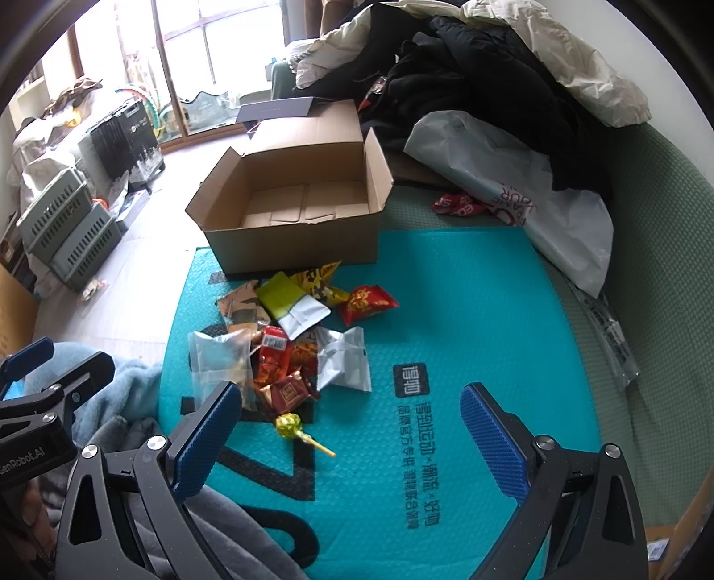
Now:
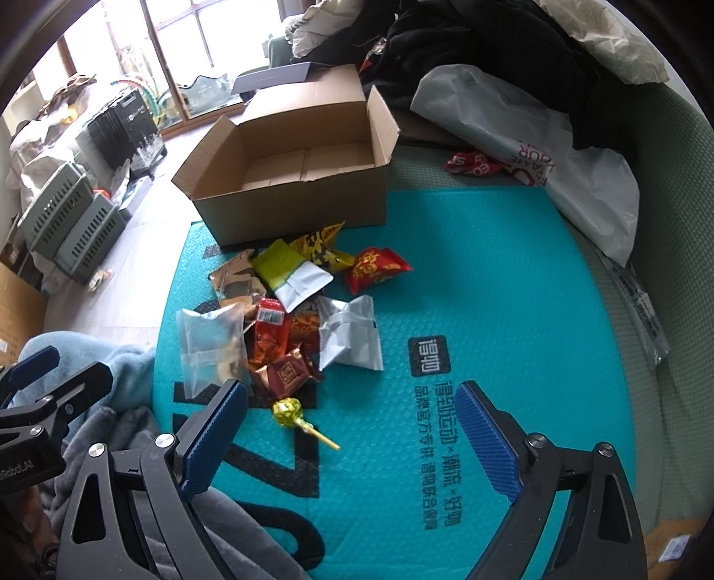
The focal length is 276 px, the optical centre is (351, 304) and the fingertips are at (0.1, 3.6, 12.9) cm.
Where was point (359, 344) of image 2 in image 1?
[352, 369]
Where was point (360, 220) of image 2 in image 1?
[354, 258]
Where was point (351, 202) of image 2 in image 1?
[347, 244]
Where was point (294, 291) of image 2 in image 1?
[296, 321]
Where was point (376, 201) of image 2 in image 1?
[369, 243]
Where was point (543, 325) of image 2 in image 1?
[514, 354]
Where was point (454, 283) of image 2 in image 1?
[436, 318]
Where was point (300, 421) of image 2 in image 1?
[300, 433]
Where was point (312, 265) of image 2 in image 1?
[311, 299]
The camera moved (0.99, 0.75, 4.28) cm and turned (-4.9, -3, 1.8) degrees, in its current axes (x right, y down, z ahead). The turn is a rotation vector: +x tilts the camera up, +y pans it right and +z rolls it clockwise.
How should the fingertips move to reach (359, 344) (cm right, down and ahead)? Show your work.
Same point in image 1: (352, 369)
Lens distortion: small
Corrected for the turn = (352, 369) rotated by (4.9, 3, -1.8) degrees = (368, 344)
Shift in x = 368 - 359 = 9 px, too small to triangulate
Estimated depth ≈ 23.9 cm
Right of the camera = (x - centre x) · depth / focal length = (359 - 351) · 23.9 / 276 = 0.7 cm
Down from the camera = (y - centre y) · depth / focal length = (344 - 304) · 23.9 / 276 = 3.5 cm
Offset = (right, down, depth) - fingertips = (0.7, 3.5, 23.9) - (0.1, 3.6, 12.9) = (0.6, -0.1, 11.0) cm
Between the fingers? no
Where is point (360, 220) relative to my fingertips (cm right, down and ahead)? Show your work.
Same point in image 1: (354, 258)
Lens distortion: too large to triangulate
Estimated depth ≈ 32.3 cm
Right of the camera ≈ 1.1 cm
Down from the camera ≈ -10.3 cm
Offset = (right, down, depth) - fingertips = (1.1, -10.3, 32.3) - (0.1, 3.6, 12.9) = (1.0, -13.9, 19.4) cm
Between the fingers? no
